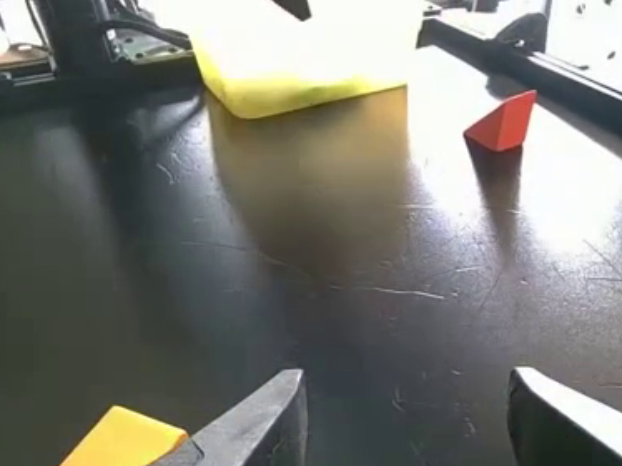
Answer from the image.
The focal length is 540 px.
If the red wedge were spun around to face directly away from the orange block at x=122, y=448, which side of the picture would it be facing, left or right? right
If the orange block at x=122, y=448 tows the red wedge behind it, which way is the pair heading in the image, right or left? left
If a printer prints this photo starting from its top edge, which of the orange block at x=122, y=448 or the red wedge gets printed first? the red wedge
